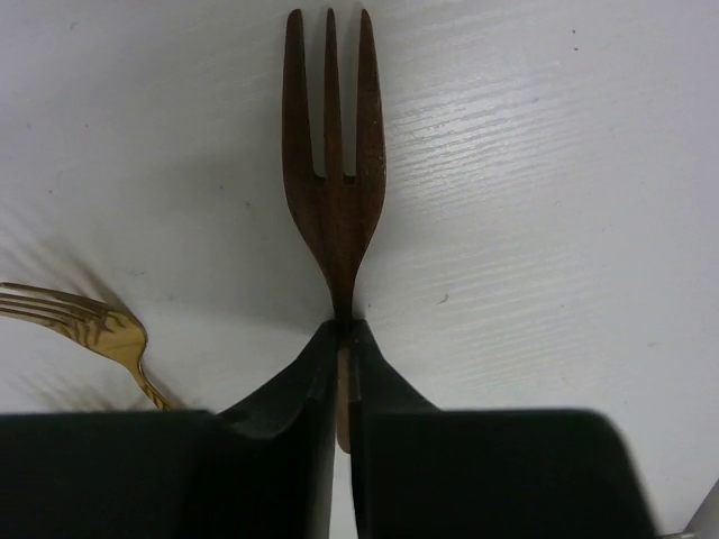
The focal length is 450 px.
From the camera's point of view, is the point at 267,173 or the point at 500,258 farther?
the point at 500,258

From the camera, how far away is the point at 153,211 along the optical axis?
4.66 inches

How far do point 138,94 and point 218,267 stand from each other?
0.170ft

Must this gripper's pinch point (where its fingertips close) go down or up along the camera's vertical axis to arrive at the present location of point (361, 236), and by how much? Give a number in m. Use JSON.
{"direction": "up", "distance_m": 0.029}

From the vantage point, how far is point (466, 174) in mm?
121

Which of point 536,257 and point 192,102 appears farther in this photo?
point 536,257

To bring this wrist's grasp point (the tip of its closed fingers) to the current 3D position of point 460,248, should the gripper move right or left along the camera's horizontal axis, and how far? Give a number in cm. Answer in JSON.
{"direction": "right", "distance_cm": 3.6}

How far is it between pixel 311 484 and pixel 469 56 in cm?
9.4

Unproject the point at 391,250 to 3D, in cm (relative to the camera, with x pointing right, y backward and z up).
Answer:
(0.9, -13.6, 0.7)

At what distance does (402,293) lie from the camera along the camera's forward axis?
148 millimetres

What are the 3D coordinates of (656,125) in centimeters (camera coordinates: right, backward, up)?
(7.9, -11.7, 3.9)

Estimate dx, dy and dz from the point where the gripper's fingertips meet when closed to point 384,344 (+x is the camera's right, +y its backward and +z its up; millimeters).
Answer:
(14, -13, -7)

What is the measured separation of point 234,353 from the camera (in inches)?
6.24

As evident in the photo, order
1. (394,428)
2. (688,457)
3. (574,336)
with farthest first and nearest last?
1. (688,457)
2. (574,336)
3. (394,428)

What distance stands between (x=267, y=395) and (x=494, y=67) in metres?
0.089

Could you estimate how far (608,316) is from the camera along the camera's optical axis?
166 mm

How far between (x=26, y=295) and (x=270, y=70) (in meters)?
0.101

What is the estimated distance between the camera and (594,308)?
16.2 cm

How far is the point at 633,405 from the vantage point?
20.9 cm

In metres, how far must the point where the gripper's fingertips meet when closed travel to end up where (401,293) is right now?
0.022

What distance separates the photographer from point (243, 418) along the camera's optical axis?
0.072 metres

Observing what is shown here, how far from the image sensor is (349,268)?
13.4 centimetres

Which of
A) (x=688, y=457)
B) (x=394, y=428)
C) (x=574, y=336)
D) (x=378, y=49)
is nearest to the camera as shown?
(x=394, y=428)

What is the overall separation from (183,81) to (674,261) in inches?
6.32

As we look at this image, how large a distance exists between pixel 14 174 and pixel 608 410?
9.59 inches

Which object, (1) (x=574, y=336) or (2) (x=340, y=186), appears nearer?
(2) (x=340, y=186)

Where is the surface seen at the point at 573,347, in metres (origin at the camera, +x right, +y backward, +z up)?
(0.084, -0.176, -0.030)
